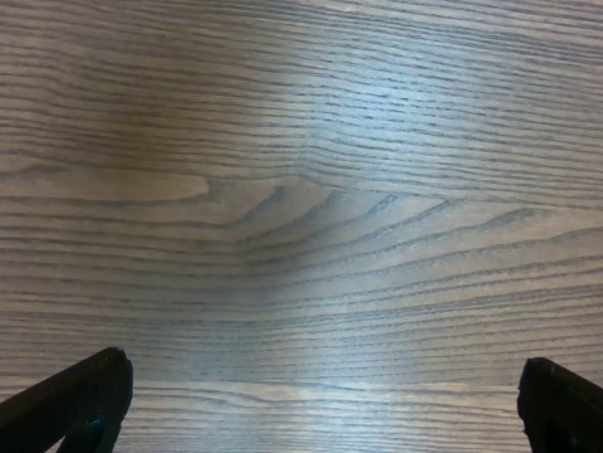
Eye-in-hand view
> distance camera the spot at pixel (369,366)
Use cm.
25.1 cm
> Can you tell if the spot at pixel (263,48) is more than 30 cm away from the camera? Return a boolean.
False
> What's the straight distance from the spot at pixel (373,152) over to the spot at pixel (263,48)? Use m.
0.077 m
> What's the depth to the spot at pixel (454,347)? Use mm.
251 mm
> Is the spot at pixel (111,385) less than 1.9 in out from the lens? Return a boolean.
False
